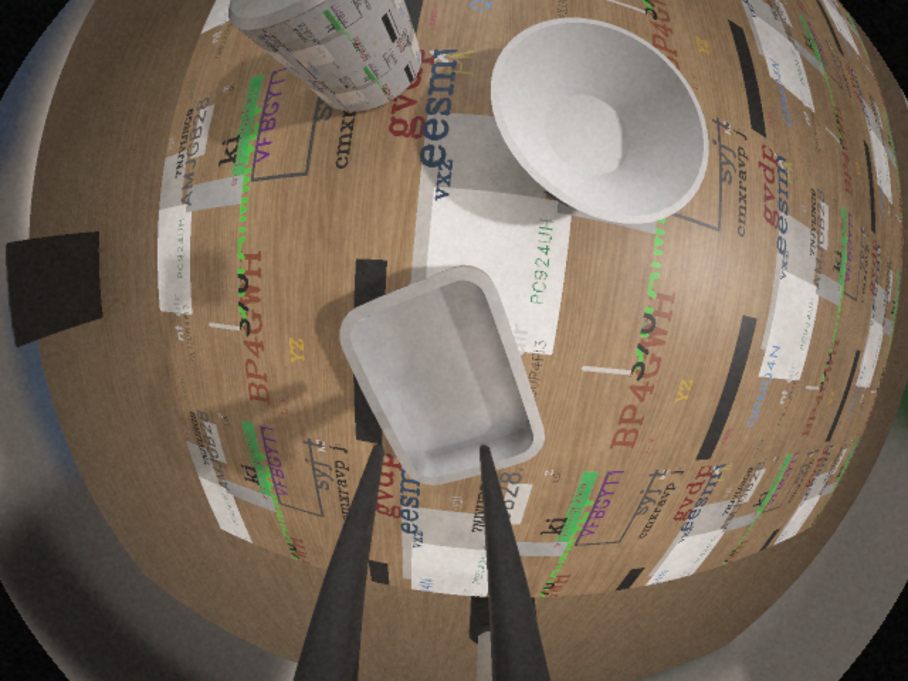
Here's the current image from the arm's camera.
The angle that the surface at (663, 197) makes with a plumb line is 36 degrees.
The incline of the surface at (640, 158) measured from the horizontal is 53 degrees.
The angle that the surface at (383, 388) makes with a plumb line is 2 degrees.
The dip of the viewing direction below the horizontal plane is 74 degrees.
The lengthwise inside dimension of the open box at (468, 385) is 110 mm.
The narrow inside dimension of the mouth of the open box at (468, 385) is 78 mm.
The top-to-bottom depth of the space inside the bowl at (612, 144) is 40 mm.
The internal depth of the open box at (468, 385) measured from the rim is 26 mm.
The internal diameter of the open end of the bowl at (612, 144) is 117 mm.
